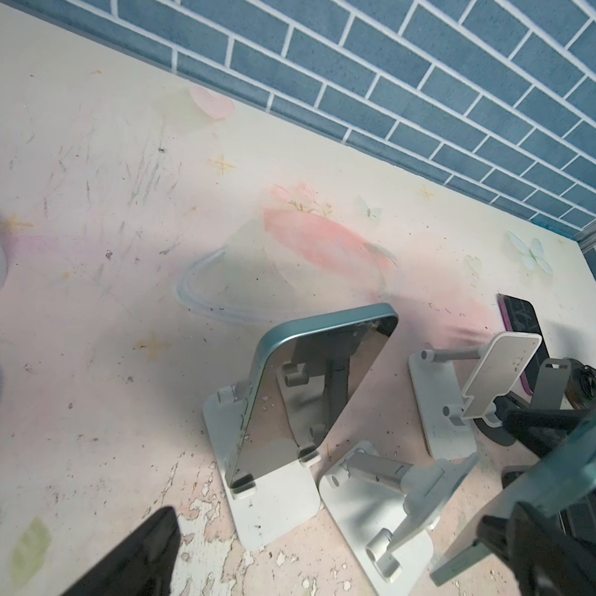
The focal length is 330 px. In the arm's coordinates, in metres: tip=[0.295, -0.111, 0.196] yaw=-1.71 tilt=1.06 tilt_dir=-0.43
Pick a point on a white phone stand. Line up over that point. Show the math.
White phone stand: at (275, 501)
Going straight down, the gripper lands at: (215, 530)
Gap right in the image ≈ 0.040 m
Gap up in the image ≈ 0.018 m
Image right, in the arm's axes = (cos(yaw), sin(yaw)) = (cos(-1.71), sin(-1.71)) = (-0.139, -0.990)
Image up, in the arm's axes = (-sin(yaw), cos(yaw)) = (0.990, -0.139)
Move = gap right × image right + gap up × image up = 0.040 × (-0.139, -0.990) + 0.018 × (0.990, -0.139) = (0.012, -0.042) m
Target = tip + move = (0.295, -0.111) + (0.012, -0.042) = (0.307, -0.153) m
Distance to move = √(0.012² + (-0.042)²) = 0.044 m
Already lined up (within 0.02 m)? 0.044 ≥ 0.02, so no
